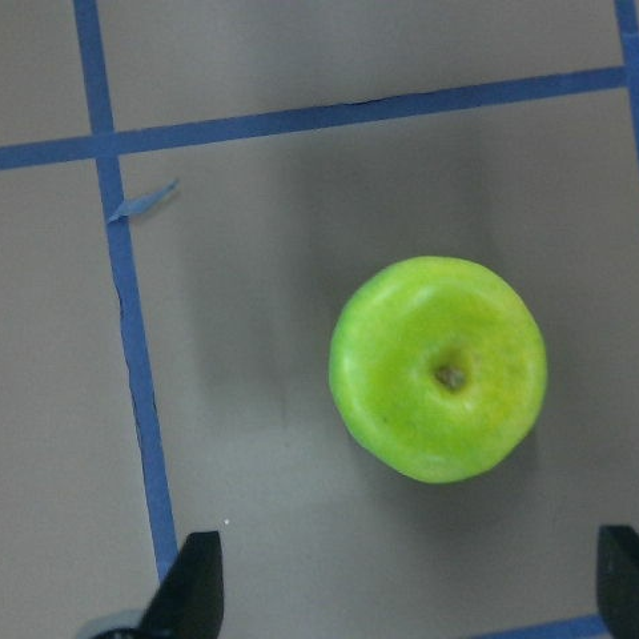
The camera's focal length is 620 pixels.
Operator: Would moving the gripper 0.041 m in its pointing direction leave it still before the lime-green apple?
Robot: yes
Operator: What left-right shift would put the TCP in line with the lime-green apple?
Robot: 0.015 m right
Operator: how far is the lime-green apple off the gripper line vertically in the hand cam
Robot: 0.040 m up
